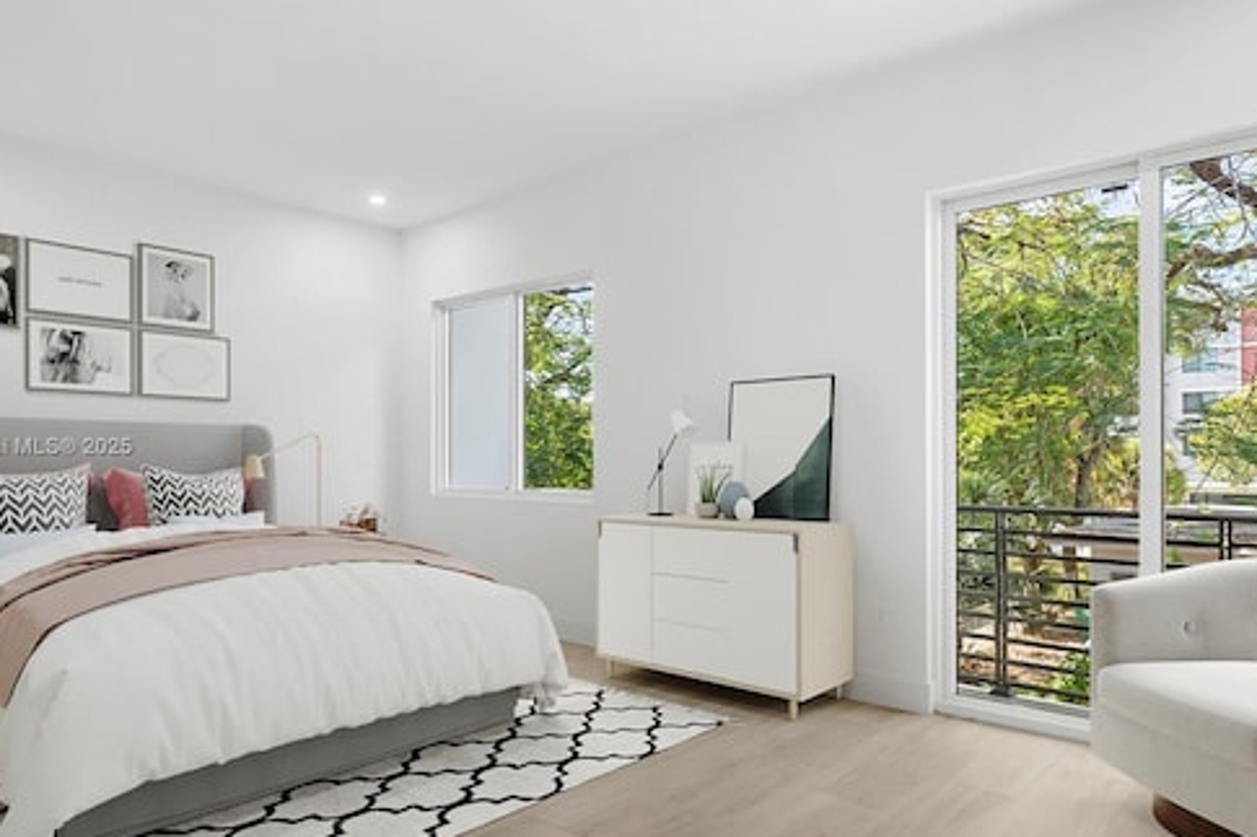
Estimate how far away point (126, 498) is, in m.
4.188
